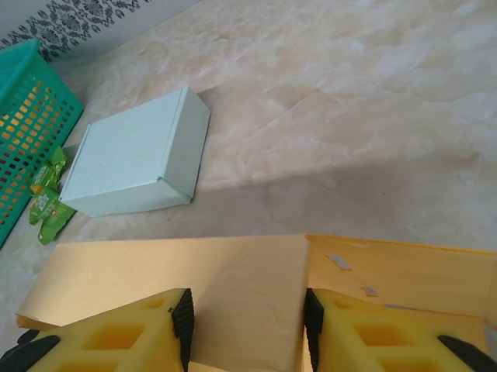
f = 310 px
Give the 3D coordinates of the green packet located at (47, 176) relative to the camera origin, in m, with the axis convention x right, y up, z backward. (-0.275, 0.018, -0.415)
